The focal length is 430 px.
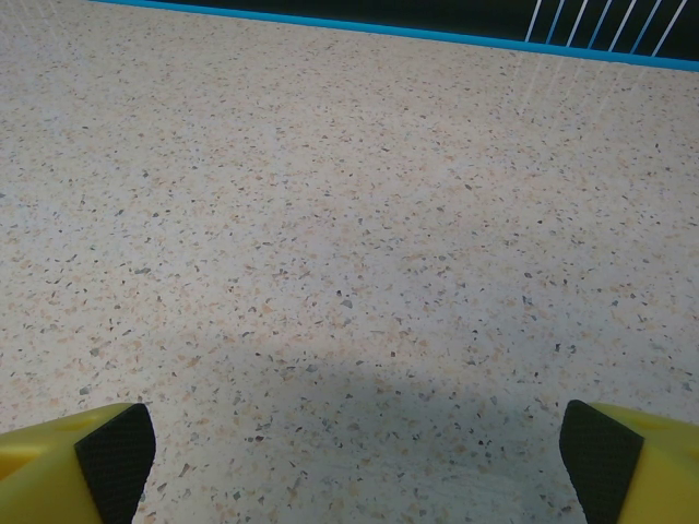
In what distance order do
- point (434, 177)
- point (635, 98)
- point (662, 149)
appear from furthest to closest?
point (635, 98)
point (662, 149)
point (434, 177)

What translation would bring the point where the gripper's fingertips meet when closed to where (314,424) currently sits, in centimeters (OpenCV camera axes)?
(-1.6, 2.6, 7.1)

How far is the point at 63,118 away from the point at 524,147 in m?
0.307

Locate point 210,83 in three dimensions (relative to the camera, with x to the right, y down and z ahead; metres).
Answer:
(-0.105, -0.136, 0.316)

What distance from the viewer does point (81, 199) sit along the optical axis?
0.237 metres

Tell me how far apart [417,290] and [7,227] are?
217 mm

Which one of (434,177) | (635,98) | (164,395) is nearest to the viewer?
(164,395)

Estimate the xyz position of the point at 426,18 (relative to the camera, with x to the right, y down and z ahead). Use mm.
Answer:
(70, -232, 395)

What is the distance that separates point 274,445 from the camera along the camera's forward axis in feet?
0.520

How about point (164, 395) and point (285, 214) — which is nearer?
point (164, 395)

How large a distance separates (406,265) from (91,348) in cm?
14.7

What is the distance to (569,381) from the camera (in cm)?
17.6

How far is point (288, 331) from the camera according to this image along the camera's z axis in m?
0.188

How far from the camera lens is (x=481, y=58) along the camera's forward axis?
1.139 ft

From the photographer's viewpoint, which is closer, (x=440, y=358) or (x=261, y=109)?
(x=440, y=358)

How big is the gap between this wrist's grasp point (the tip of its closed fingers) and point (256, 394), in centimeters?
8.9

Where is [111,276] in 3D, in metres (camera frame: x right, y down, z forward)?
(-0.115, 0.005, 0.205)

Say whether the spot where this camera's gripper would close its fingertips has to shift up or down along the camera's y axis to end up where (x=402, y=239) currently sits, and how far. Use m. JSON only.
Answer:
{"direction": "up", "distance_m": 0.049}

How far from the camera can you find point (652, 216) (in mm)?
237

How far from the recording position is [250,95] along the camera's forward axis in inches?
12.05

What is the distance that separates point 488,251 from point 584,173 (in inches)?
3.81

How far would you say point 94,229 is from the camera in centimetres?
22.4

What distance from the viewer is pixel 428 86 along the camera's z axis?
318 millimetres

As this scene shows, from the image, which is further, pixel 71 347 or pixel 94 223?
pixel 94 223

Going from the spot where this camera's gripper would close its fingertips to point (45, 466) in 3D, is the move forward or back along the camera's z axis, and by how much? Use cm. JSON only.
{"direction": "back", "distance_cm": 2.9}

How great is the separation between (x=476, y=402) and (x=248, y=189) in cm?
16.4

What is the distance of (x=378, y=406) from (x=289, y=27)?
0.344 metres
